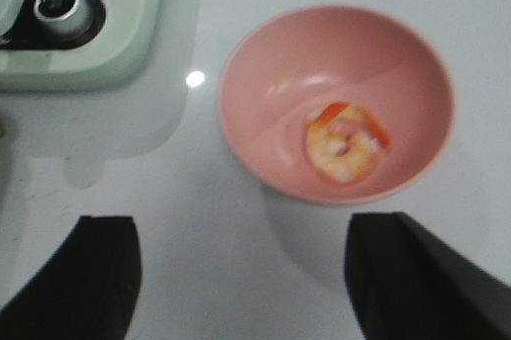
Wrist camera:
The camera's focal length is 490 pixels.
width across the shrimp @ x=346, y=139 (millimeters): 53
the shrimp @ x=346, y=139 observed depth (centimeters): 31.4
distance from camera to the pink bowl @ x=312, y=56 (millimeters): 329
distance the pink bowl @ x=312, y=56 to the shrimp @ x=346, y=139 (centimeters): 6.1
